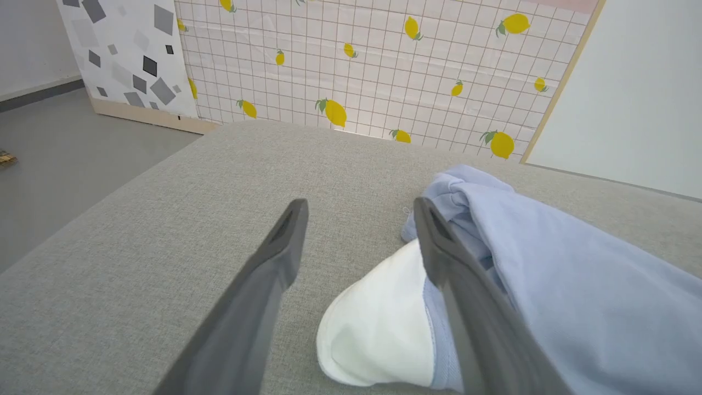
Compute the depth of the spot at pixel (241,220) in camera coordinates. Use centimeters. I'd say 26.8 centimeters.
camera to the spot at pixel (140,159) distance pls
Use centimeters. The depth is 95.6 centimeters.
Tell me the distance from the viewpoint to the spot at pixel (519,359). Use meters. 0.053 meters.
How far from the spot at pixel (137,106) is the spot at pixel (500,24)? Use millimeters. Roughly 1387 millimeters in a straight line.
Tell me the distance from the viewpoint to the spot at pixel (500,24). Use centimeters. Its depth is about 72.7 centimeters.
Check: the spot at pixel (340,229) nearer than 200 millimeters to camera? No.
